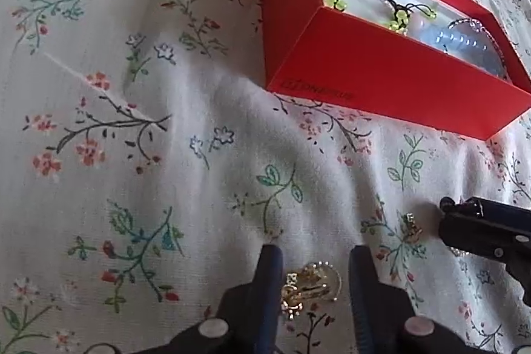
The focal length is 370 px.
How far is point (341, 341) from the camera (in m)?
0.14
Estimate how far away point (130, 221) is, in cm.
12.1
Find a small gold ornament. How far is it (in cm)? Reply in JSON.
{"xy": [307, 288], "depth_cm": 14.5}
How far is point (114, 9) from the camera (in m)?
0.15
